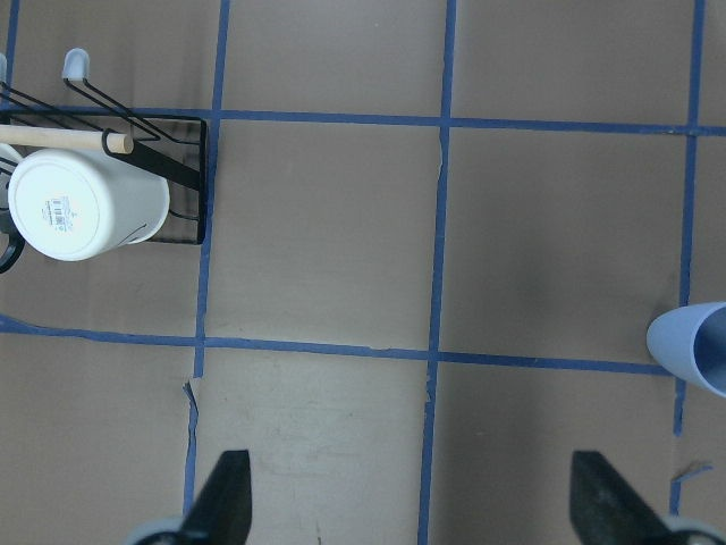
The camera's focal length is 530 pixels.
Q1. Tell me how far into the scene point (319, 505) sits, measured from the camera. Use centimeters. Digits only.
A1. 53.0

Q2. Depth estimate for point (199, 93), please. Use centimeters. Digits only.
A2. 55.4

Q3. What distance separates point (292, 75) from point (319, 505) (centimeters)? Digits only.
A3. 44.2

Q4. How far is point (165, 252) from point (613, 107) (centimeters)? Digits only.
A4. 48.0

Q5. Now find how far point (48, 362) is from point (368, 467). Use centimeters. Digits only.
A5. 35.4

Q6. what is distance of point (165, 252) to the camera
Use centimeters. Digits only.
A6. 55.1

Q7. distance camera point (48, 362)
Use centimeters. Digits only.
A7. 55.5

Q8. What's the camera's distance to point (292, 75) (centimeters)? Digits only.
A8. 54.8

